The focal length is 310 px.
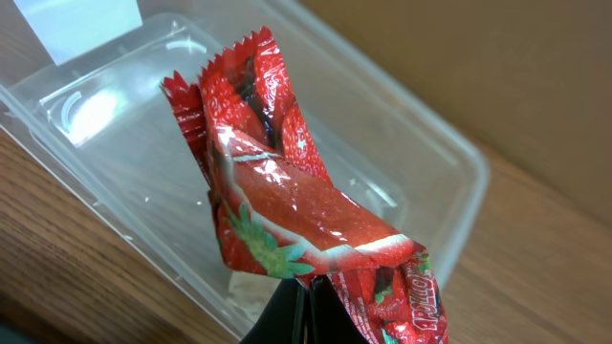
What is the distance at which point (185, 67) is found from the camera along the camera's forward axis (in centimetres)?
31.7

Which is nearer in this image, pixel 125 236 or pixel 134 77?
pixel 125 236

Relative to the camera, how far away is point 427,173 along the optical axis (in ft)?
0.813

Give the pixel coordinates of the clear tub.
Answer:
(421, 158)

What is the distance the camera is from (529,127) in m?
0.328

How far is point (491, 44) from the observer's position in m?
0.287

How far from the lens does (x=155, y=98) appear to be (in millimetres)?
294

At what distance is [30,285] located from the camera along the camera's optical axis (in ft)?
0.690

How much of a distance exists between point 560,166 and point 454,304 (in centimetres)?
20.6

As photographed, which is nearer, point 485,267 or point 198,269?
point 198,269

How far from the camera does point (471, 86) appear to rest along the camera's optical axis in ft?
1.074

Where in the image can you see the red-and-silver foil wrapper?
(288,210)

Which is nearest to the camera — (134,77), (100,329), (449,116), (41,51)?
(100,329)

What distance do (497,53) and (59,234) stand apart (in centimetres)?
40.1

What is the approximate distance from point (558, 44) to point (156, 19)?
1.212 ft

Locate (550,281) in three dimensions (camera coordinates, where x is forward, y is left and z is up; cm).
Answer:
(31.9, -25.3, -11.3)

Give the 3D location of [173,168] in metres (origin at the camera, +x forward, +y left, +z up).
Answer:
(0.269, 0.116, 0.004)

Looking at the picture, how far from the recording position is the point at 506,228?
13.15 inches

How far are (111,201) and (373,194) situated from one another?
0.228 m
